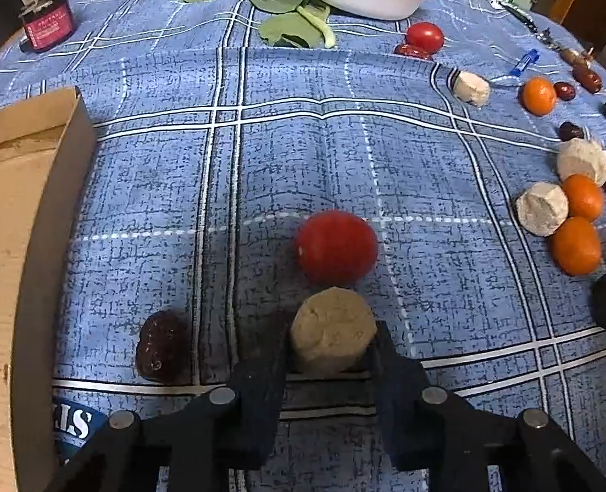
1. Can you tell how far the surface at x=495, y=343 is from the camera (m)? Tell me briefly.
Around 0.13 meters.
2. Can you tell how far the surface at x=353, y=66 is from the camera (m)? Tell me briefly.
Around 0.21 meters.
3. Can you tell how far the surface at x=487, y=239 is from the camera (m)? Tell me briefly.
Around 0.16 meters.
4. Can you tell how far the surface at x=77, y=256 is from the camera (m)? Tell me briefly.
Around 0.14 meters.
